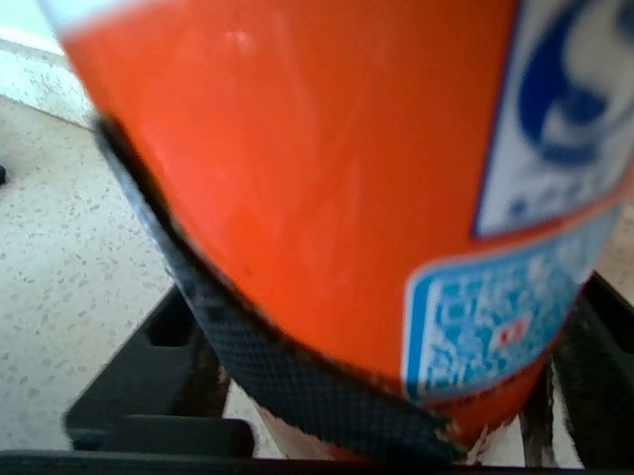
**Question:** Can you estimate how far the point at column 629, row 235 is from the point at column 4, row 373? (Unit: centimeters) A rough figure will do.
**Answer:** About 24 cm.

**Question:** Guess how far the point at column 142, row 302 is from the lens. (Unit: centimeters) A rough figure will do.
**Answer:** About 20 cm.

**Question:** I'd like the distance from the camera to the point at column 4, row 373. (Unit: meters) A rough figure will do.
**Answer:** About 0.18 m.

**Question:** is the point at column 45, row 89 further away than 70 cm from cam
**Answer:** No.

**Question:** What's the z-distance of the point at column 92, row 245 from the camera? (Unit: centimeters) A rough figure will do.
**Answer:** About 23 cm.

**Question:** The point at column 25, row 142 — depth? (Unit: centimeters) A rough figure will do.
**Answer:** About 31 cm.

